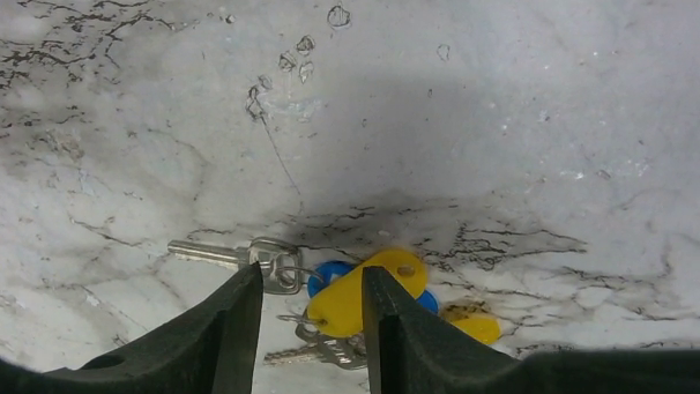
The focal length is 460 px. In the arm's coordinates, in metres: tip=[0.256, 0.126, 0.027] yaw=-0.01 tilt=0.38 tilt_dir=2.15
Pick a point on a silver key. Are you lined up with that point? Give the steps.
Silver key: pixel (277, 255)
Where the gripper would land: (321, 247)
Offset right in the picture: about -0.016 m
Offset up in the picture: about -0.005 m
Picture right, in the arm's axes = (cos(yaw), sin(yaw)) = (cos(-0.01), sin(-0.01)) = (1.000, -0.010)
Picture up, in the arm's axes = (-sin(yaw), cos(yaw)) = (0.010, 1.000)
Move = offset right * picture right + offset up * picture up = -0.016 * (1.000, -0.010) + (-0.005) * (0.010, 1.000) = (-0.016, -0.005) m
New position = tip + move = (0.256, 0.126) + (-0.016, -0.005) = (0.240, 0.121) m
Length of the move = sqrt((-0.016)^2 + (-0.005)^2) = 0.017 m
Lined up (within 0.02 m)? 0.017 < 0.02, so yes
